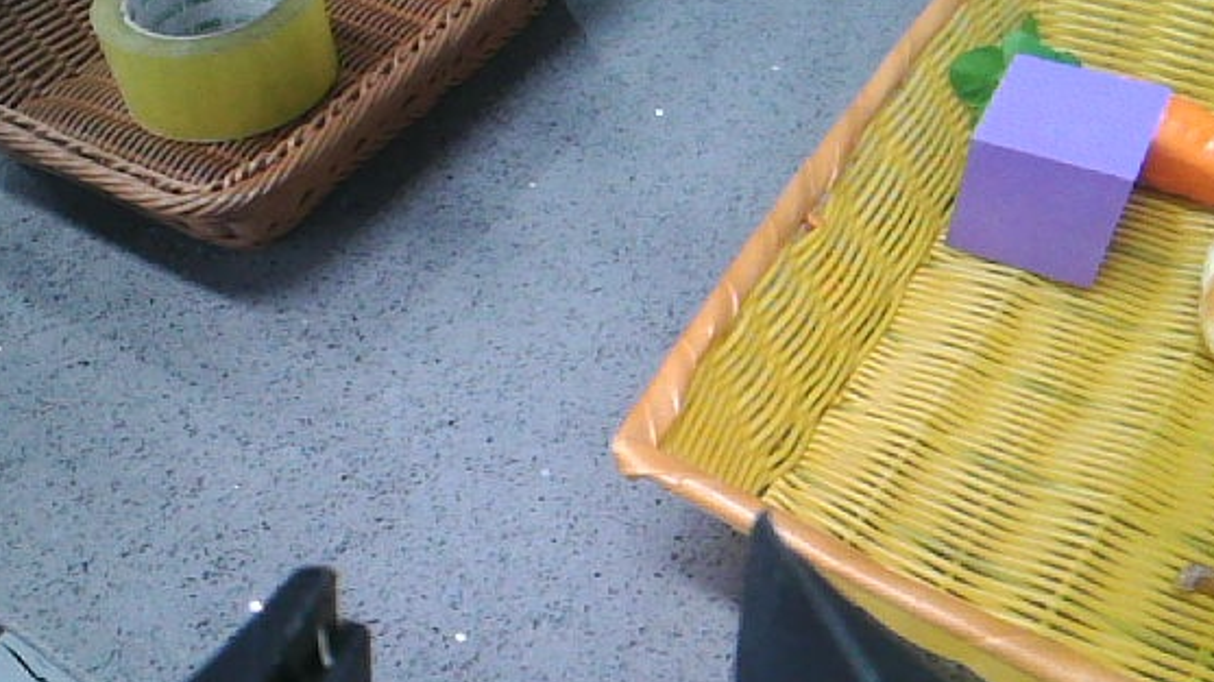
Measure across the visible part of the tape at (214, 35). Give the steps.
True span: about 10.3 cm
Edges: (110, 63), (324, 13)
Span in the image = sqrt((324 - 110)^2 + (63 - 13)^2) = 220 px
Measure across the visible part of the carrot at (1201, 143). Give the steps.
True span: about 3.4 cm
Edges: (1182, 194), (1213, 115)
Span in the image = sqrt((1213 - 1182)^2 + (194 - 115)^2) = 85 px
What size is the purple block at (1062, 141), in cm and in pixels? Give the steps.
True span: about 8.1 cm
Edges: (1021, 267), (1087, 68)
Span in the image = sqrt((1087 - 1021)^2 + (267 - 68)^2) = 210 px
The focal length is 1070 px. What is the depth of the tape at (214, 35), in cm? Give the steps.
Distance = focal length * true span / span in the image = 1070 * 10.3 / 220 = 50.1 cm
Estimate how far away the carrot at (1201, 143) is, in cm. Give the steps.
Distance = focal length * true span / span in the image = 1070 * 3.4 / 85 = 42.8 cm
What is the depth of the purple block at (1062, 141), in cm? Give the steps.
Distance = focal length * true span / span in the image = 1070 * 8.1 / 210 = 41.3 cm
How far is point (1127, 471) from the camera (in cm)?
37.7
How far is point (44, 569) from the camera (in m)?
0.387
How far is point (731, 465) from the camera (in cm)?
35.5
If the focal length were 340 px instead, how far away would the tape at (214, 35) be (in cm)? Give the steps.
Distance = focal length * true span / span in the image = 340 * 10.3 / 220 = 15.9 cm
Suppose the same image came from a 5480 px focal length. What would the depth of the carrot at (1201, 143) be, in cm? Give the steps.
Distance = focal length * true span / span in the image = 5480 * 3.4 / 85 = 219.2 cm
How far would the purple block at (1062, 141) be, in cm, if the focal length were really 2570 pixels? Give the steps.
Distance = focal length * true span / span in the image = 2570 * 8.1 / 210 = 99.1 cm
